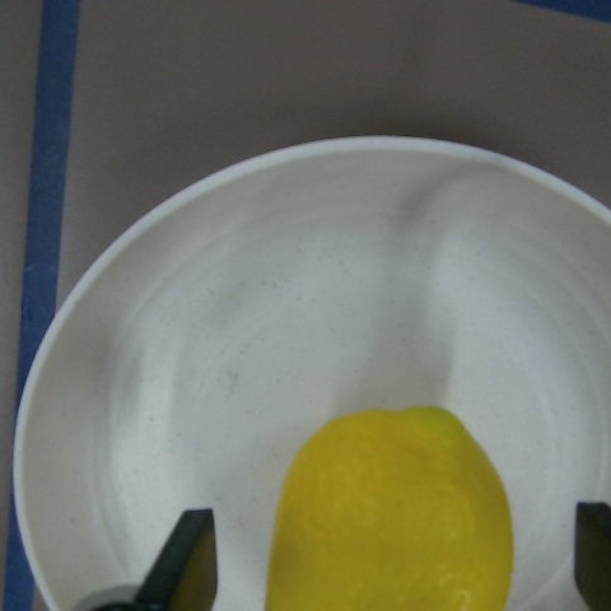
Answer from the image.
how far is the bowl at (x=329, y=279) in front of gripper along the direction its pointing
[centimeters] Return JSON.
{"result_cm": 1.7}

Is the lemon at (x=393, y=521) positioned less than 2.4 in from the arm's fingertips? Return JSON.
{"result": true}

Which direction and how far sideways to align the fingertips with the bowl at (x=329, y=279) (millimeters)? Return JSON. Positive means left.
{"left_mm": 17}

